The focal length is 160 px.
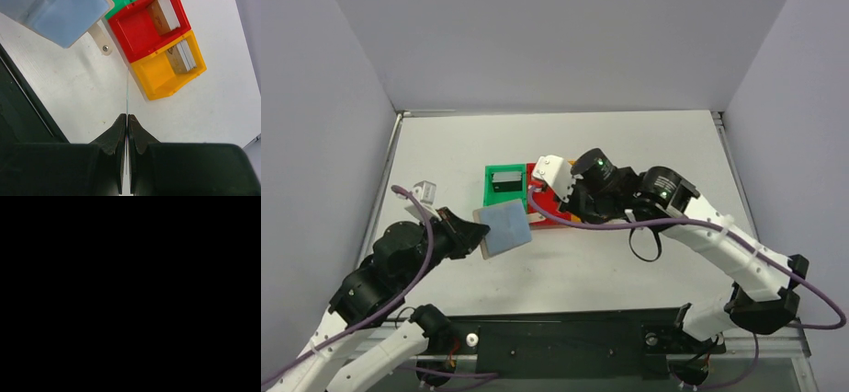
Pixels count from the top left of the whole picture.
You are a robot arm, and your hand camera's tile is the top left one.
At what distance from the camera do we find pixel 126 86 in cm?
46.3

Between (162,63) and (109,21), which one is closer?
(109,21)

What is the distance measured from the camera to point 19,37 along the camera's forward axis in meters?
0.37

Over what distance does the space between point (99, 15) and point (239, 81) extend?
1.964 ft

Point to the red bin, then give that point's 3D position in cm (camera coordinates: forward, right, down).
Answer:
(138, 30), at (44.9, 2.6, -18.6)

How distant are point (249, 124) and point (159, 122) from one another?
42.0 cm

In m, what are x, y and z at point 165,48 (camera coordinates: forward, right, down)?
(0.400, 0.090, -0.122)

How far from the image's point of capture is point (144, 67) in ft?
1.54

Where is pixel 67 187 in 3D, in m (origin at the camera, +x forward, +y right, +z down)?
(0.028, -0.011, 0.016)

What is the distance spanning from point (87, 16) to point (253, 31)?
617 millimetres

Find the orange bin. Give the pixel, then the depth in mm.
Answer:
(157,79), 488 mm

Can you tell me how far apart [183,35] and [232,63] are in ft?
0.96

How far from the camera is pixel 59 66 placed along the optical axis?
40.1cm

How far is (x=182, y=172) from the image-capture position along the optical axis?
0.098 ft

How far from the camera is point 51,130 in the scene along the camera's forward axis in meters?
0.42

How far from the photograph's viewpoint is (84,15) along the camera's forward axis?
217mm

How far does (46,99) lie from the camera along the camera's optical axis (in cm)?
40.2

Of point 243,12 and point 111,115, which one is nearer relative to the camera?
point 111,115

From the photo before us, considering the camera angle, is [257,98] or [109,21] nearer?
[109,21]
